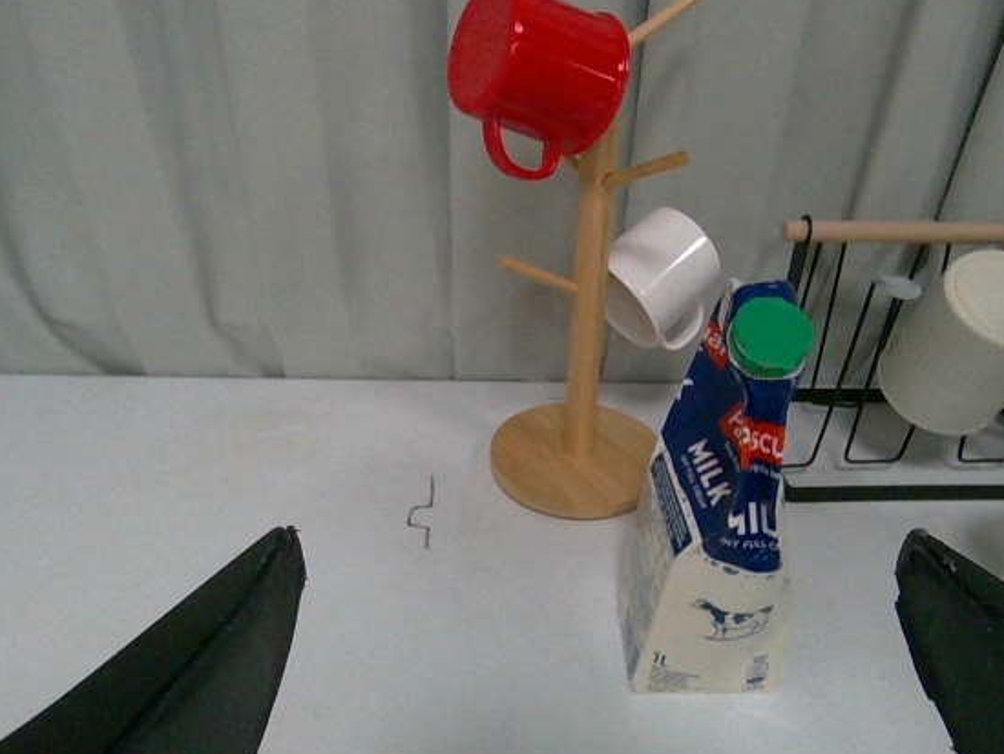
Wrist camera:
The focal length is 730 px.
**Question:** If the cup should be pushed toward the green cap at pixel (773, 333), do the fingers go on its left or right side in the camera image?
**Answer:** left

**Question:** Suppose the green cap at pixel (773, 333) moved straight down the image without any sideways drift. Would it end up in the left half of the frame?
**Answer:** no

**Question:** If the green cap at pixel (773, 333) were used as a stand-in for the size of the cup, would that underestimate or overestimate the size of the cup?
**Answer:** underestimate

